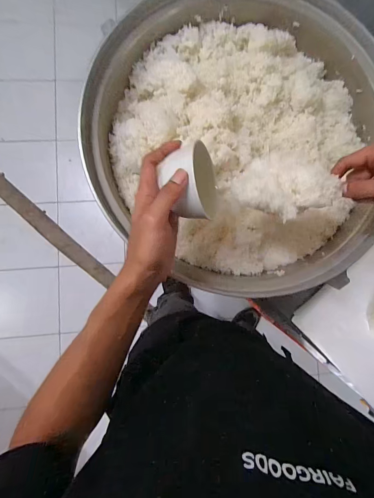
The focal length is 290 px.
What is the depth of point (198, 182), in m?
0.29
